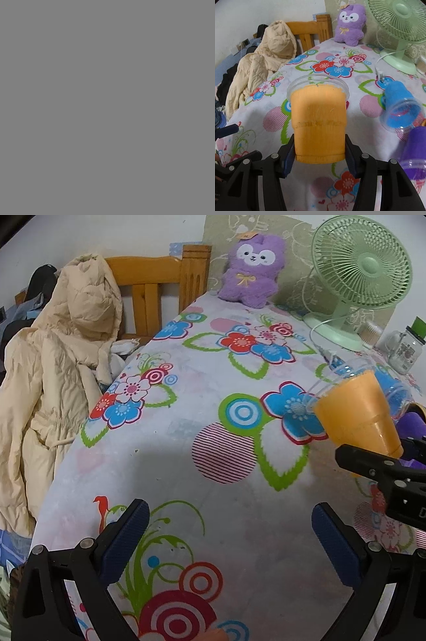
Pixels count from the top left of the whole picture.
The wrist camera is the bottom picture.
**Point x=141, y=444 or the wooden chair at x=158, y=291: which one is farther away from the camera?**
Farther: the wooden chair at x=158, y=291

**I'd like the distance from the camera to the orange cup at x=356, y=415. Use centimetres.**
About 11.8 centimetres from the camera.

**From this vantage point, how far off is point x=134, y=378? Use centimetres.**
It's about 22.5 centimetres away.

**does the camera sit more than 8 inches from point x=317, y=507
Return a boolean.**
false

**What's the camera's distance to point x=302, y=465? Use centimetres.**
Around 17.4 centimetres.

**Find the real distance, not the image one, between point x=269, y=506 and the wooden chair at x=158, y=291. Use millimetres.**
About 637 millimetres apart.

